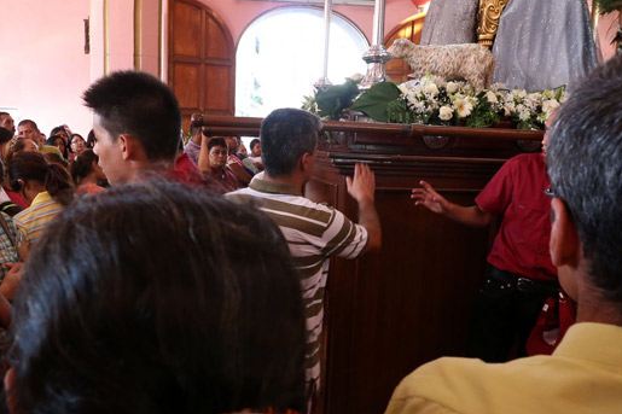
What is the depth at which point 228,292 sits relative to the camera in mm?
517

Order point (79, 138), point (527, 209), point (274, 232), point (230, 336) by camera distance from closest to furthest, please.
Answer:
point (230, 336), point (274, 232), point (527, 209), point (79, 138)

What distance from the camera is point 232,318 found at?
20.1 inches

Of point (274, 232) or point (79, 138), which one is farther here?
point (79, 138)

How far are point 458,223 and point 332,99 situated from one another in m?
0.88

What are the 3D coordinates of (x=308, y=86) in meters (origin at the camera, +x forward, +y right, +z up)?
(13.82, -0.11, 2.72)

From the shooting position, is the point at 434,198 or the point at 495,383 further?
the point at 434,198

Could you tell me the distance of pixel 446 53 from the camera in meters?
3.27

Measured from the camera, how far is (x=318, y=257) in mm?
2294

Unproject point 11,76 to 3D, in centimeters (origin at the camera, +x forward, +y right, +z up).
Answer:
(1090, -564, 244)

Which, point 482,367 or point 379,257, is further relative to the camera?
point 379,257

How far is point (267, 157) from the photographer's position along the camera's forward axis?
2.36 m

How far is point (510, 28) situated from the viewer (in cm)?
374

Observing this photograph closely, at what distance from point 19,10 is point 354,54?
6.81 meters

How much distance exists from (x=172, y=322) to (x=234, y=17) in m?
12.5

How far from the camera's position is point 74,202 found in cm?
66

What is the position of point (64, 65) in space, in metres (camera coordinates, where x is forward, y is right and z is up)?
(11.08, -4.68, 2.66)

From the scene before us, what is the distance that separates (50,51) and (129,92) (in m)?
10.1

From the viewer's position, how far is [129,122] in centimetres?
219

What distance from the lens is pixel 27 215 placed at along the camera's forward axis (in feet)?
9.20

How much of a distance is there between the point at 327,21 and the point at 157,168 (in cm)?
187

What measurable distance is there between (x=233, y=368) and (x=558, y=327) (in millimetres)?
2374

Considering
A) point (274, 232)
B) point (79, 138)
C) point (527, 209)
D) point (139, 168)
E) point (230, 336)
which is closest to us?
point (230, 336)
